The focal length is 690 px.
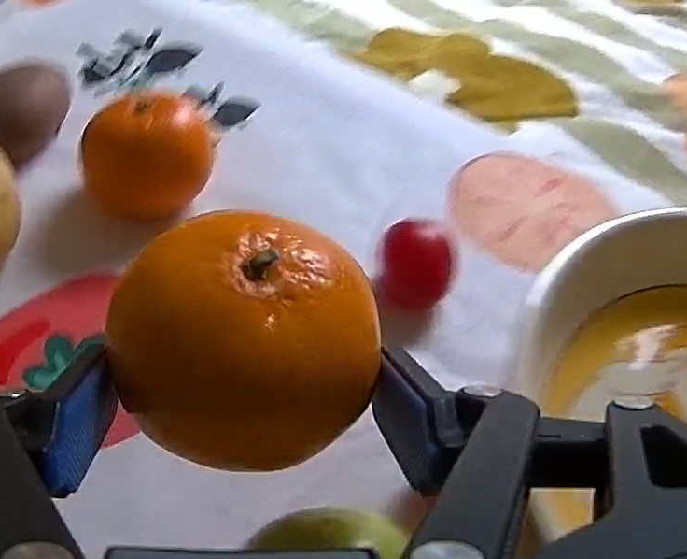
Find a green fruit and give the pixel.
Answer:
(338, 531)

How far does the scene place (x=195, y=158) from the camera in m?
0.28

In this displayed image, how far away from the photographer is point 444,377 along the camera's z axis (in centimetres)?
24.9

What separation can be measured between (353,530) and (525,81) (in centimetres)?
65.9

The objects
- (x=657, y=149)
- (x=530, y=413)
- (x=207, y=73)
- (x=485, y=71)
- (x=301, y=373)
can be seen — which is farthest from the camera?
(x=485, y=71)

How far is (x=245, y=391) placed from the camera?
0.12 metres

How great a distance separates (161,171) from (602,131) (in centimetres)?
54.1

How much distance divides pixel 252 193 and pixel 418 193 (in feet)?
0.25

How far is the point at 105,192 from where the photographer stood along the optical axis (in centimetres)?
27.9

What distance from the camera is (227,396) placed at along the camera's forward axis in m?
0.12

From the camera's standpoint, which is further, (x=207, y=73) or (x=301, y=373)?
(x=207, y=73)

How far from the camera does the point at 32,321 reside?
24.7 centimetres

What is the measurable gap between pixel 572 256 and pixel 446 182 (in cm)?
9.3

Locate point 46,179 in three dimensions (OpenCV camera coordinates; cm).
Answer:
(-13.8, -4.5, 30.1)

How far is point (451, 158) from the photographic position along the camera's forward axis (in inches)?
13.27

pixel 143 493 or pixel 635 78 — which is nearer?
pixel 143 493

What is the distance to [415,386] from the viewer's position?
4.61 inches

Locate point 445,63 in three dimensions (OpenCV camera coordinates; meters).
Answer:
(0.119, -0.239, 0.751)
